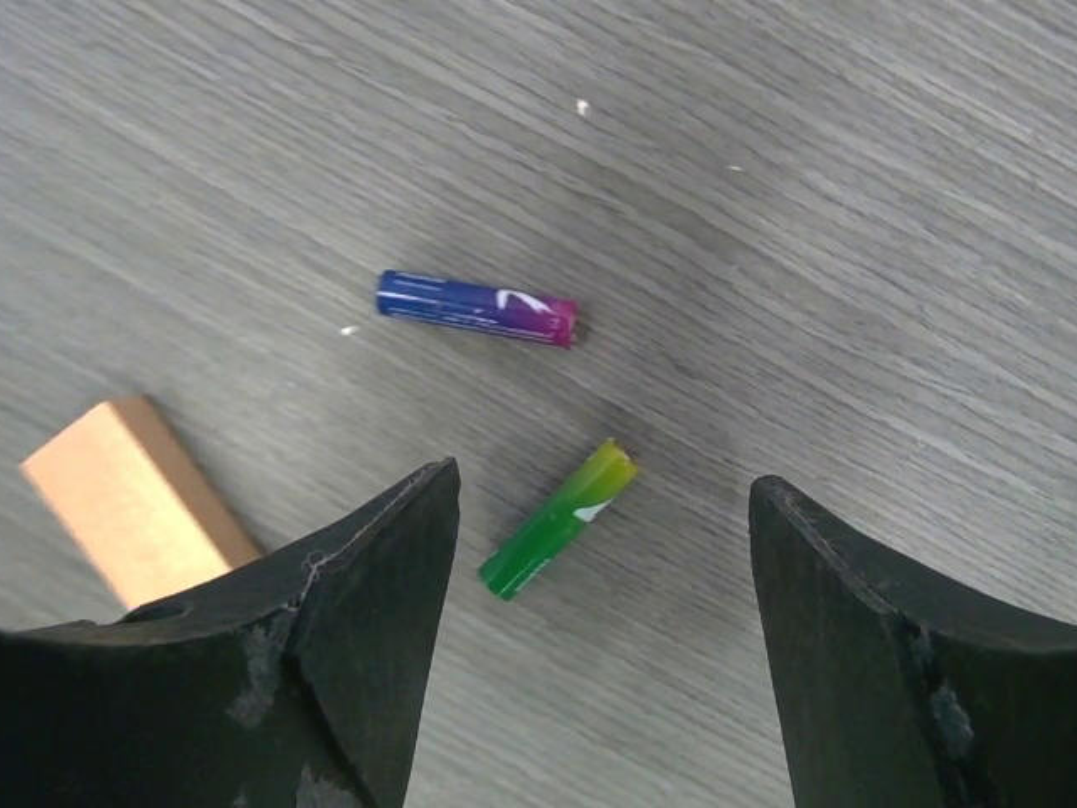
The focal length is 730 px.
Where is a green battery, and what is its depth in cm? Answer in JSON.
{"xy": [559, 520], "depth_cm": 16.0}
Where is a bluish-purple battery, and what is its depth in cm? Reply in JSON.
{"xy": [478, 310], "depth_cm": 15.6}
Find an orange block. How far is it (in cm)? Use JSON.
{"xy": [133, 500], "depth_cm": 15.8}
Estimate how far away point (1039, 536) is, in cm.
16.7
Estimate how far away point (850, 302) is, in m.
0.164
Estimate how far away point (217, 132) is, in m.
0.164
